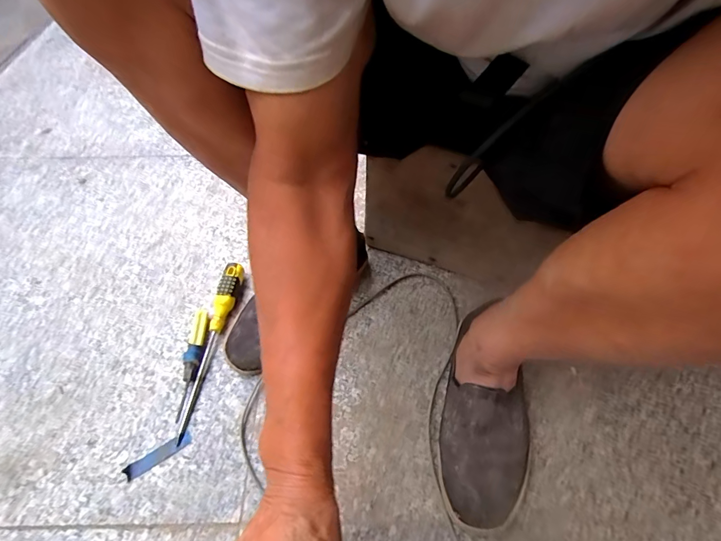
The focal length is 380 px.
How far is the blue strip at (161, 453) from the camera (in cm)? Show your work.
Edges: (125, 475), (190, 436)
Physical size parallel to the image plane ~ 8.9 cm
Size in pixels = sqrt((190 - 125)**2 + (475 - 436)**2) = 76 px
Depth = focal length * physical size / size in pixels = 380 * 8.9 / 76 = 44.5 cm
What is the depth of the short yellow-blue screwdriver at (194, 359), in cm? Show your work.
Edges: (207, 311), (175, 420)
Physical size parallel to the image plane ~ 15.2 cm
Size in pixels = sqrt((207 - 175)**2 + (420 - 311)**2) = 114 px
Depth = focal length * physical size / size in pixels = 380 * 15.2 / 114 = 50.7 cm
